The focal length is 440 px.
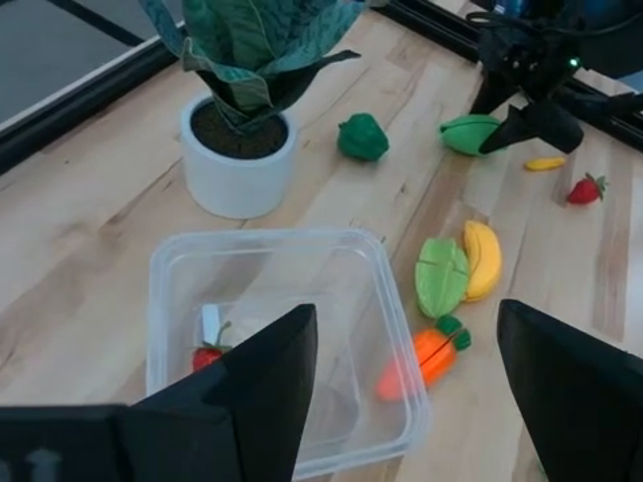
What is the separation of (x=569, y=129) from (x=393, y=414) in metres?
0.327

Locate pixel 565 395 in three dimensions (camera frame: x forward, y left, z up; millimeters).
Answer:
(71, -43, -27)

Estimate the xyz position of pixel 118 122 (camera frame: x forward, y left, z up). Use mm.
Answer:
(451, 199, 117)

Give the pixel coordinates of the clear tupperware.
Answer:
(382, 268)

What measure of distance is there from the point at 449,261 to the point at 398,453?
0.603 ft

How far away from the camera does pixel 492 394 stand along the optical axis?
36.2cm

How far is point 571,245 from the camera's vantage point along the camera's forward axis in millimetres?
481

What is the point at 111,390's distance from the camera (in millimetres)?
315

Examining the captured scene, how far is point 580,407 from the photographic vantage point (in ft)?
0.221

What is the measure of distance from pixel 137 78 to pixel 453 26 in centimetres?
48.4

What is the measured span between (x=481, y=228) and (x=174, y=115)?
1.116ft

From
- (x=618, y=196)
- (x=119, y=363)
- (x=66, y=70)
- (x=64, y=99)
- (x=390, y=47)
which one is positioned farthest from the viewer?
(x=66, y=70)

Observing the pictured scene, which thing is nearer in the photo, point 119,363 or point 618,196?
point 119,363

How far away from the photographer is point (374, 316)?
0.344 meters

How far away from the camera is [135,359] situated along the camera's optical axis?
1.081 ft

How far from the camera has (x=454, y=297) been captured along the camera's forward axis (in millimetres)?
376

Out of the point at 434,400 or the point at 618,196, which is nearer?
the point at 434,400

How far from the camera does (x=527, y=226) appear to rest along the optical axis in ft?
1.585
